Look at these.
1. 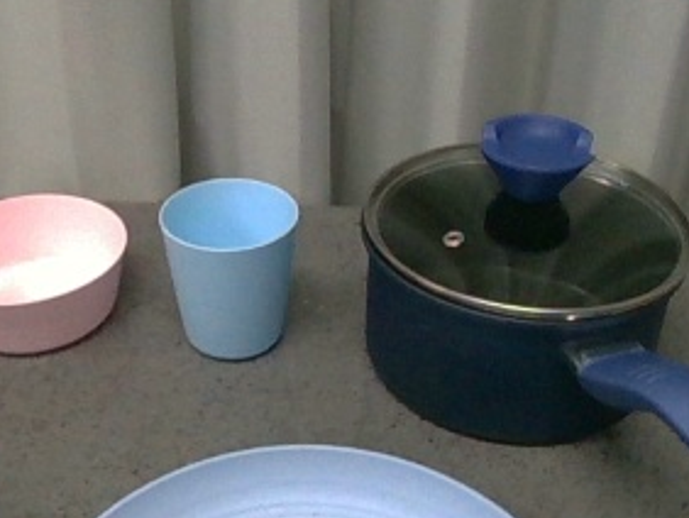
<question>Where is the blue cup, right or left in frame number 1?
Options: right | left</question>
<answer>left</answer>
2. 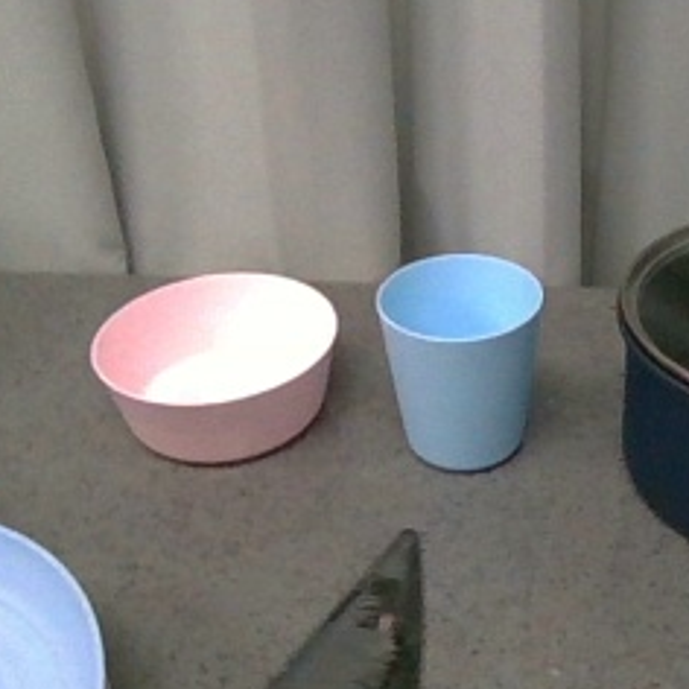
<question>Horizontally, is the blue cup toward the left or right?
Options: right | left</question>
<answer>right</answer>
